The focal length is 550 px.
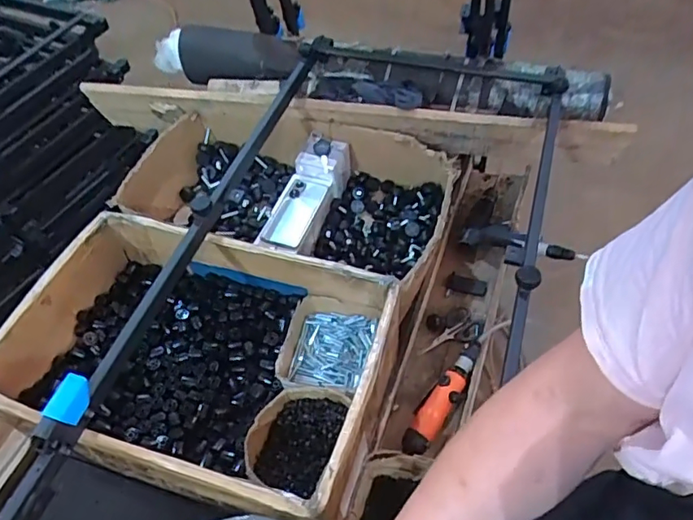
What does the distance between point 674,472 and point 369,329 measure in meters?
0.598

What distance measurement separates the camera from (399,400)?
3.009 ft

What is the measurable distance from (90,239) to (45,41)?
125.2cm

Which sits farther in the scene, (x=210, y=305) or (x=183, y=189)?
(x=183, y=189)

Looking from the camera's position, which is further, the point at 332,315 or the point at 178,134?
the point at 178,134

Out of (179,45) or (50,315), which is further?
(179,45)

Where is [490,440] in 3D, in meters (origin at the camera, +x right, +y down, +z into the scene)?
(0.118, 0.148, 0.450)

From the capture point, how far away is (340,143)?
3.612ft

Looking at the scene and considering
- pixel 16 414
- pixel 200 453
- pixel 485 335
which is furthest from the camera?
pixel 485 335

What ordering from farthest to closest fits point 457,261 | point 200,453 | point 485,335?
point 457,261 > point 485,335 > point 200,453

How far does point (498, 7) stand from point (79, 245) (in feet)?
2.559

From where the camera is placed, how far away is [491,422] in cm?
45.6

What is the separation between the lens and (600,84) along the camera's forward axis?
0.985 metres

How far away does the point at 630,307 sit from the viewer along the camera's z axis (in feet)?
1.123

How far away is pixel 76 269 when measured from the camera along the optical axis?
0.899 metres

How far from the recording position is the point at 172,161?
1156mm

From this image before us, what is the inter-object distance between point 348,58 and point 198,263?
20.38 inches

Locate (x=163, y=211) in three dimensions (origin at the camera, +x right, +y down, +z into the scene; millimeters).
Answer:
(-379, -101, 1142)

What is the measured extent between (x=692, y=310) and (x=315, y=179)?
0.845m

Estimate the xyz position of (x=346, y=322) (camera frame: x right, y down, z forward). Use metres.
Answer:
(0.001, 0.102, 0.903)

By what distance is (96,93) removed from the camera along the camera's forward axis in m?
1.206

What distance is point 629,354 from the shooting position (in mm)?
346

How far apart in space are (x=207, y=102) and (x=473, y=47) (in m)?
0.543
